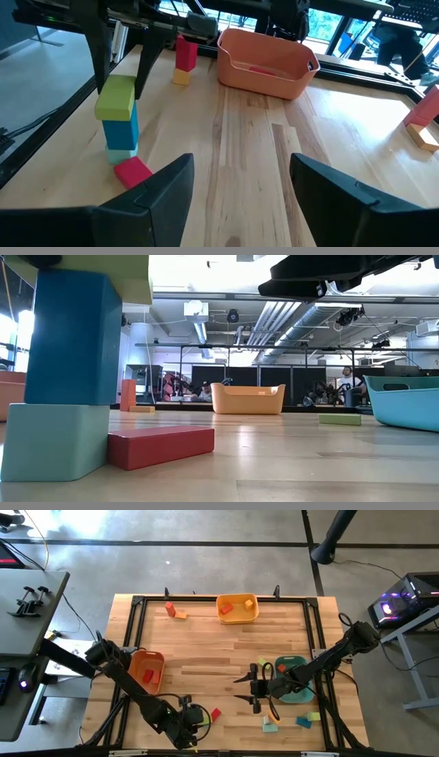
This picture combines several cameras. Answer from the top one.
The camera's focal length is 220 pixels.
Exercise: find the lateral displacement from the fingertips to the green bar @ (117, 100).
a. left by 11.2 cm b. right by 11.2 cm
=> a
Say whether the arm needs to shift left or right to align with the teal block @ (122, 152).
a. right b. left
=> b
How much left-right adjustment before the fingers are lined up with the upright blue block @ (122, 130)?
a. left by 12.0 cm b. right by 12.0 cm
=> a
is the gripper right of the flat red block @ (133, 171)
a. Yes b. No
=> a
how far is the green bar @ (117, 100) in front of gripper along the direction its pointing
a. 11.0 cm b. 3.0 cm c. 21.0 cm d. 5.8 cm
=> a
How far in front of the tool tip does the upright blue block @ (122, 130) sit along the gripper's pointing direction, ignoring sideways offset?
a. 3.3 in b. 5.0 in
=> b
